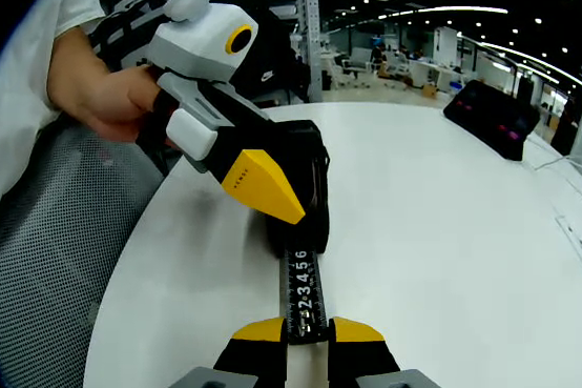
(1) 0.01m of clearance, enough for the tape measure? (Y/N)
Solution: N
